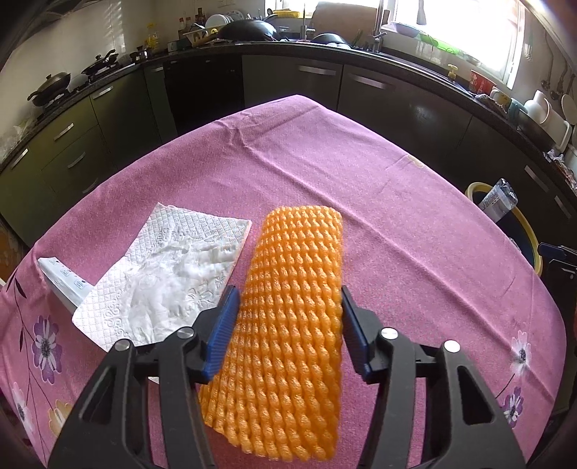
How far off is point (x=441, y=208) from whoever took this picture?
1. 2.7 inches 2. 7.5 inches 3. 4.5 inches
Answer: 2
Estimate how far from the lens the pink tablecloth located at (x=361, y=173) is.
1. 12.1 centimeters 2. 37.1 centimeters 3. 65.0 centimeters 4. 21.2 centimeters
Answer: 4
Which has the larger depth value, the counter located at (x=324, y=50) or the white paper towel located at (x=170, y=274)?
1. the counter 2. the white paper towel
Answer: 1
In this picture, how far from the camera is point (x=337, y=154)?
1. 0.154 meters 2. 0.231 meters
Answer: 2
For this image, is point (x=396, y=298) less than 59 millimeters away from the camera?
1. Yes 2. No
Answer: 2
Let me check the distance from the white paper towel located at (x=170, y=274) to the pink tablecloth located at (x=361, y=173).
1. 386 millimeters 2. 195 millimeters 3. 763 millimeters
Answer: 2
